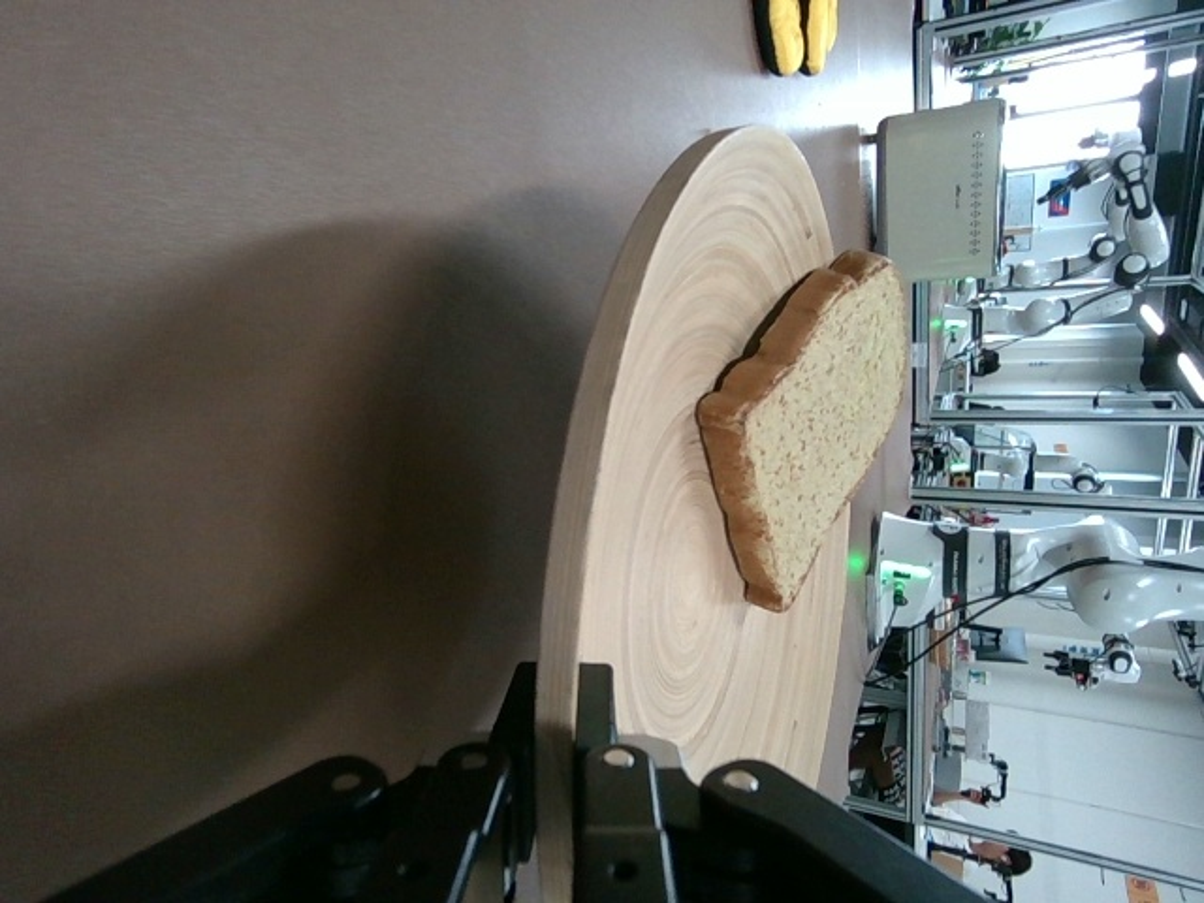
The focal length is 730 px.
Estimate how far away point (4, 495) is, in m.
0.134
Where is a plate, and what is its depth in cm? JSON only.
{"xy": [649, 546], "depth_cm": 23.2}
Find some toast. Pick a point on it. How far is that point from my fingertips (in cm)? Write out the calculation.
Where the fingertips would meet: at (562, 735), depth ≈ 16.4 cm
Toast: at (813, 429), depth ≈ 29.8 cm
Forward = object depth − fingertip depth = 29.8 − 16.4 = 13.4 cm
Right of the fingertips ≈ 9.4 cm
Down from the fingertips ≈ -7.4 cm
Total distance = √(forward² + right² + down²) = √(13.4² + 9.4² + (-7.4)²) = 18.0 cm
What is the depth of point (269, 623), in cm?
18.6
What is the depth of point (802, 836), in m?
0.098
